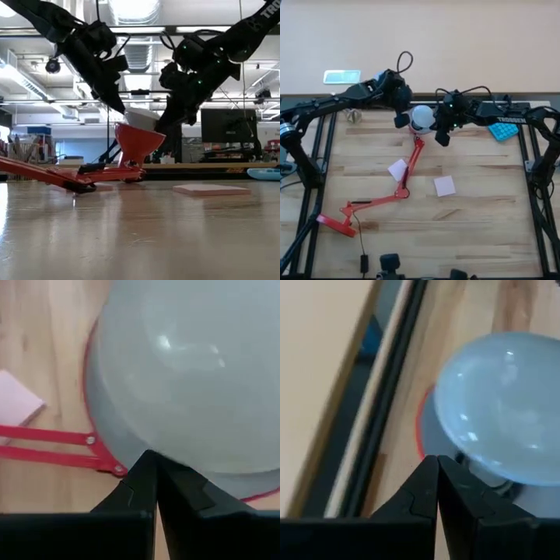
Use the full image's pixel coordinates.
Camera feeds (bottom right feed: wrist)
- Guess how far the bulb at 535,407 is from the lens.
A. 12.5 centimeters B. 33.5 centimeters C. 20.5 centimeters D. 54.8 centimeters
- A
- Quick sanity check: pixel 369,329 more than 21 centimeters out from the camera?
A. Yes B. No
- A
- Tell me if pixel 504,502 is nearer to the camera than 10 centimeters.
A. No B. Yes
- B
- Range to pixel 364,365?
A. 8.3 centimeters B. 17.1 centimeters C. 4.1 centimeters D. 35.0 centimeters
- D
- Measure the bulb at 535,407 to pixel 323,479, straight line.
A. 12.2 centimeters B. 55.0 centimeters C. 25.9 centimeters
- C
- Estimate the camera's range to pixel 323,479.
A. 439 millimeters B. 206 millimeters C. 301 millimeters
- C
